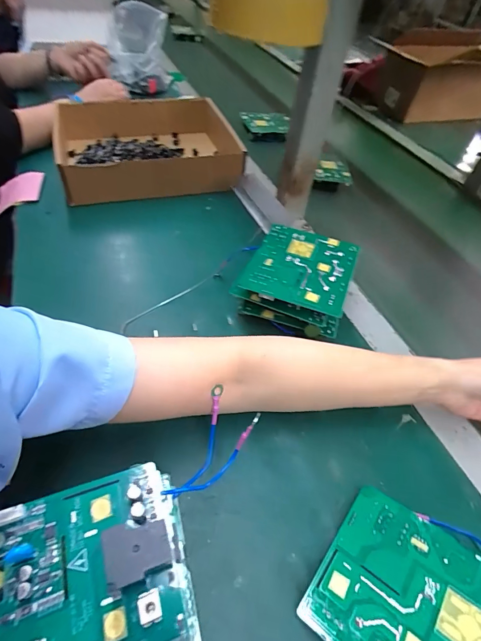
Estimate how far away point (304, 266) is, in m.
0.401
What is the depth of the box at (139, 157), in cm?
63.6
